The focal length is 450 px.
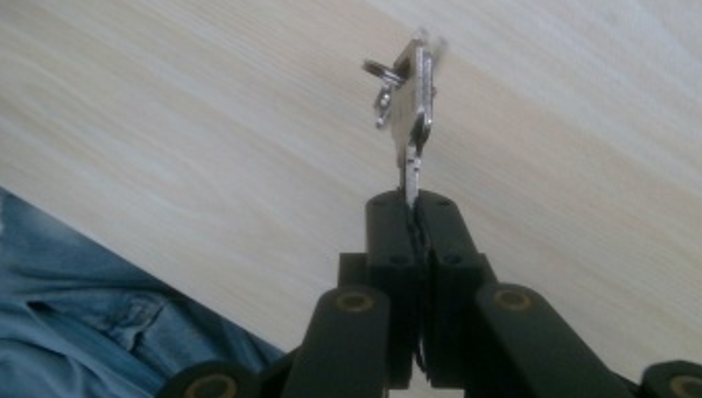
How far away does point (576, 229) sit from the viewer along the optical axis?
0.749 feet

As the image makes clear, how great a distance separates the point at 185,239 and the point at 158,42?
4.40 inches

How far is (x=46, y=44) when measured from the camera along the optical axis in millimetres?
250

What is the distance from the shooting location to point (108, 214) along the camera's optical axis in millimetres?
277

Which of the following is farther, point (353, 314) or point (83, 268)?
point (83, 268)

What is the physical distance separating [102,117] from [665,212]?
304 millimetres

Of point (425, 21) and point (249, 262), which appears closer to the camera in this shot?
point (425, 21)

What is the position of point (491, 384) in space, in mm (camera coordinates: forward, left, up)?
(65, -21, -27)

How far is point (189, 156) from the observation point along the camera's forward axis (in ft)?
0.84

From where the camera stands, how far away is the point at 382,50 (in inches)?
8.62

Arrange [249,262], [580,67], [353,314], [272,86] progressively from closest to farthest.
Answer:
1. [353,314]
2. [580,67]
3. [272,86]
4. [249,262]

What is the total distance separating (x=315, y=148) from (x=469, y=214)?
0.09 m

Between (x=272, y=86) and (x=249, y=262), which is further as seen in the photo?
(x=249, y=262)

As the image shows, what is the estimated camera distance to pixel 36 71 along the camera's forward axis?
10.08 inches

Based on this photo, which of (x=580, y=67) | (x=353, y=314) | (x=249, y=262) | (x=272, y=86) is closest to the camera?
(x=353, y=314)

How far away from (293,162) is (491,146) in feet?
0.34

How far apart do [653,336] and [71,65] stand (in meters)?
0.35

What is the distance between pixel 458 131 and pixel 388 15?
0.07 metres

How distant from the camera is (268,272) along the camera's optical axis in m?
0.27

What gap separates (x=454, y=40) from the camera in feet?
0.69

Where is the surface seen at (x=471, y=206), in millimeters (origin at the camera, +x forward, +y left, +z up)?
(235, -63, -4)

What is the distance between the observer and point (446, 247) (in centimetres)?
8.2

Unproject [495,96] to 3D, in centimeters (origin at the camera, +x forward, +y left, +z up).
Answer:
(21.6, -7.1, 5.0)
